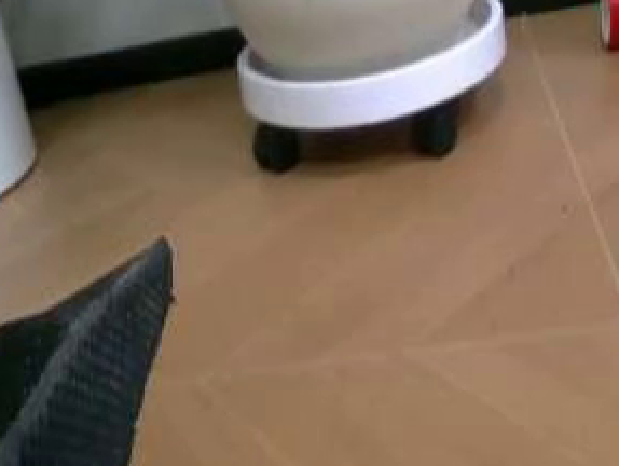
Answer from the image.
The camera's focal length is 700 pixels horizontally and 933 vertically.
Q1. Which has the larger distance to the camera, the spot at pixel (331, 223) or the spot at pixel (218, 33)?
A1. spot at pixel (218, 33)

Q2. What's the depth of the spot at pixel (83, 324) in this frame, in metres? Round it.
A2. 0.10

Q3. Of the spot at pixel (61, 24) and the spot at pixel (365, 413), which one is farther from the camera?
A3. spot at pixel (61, 24)

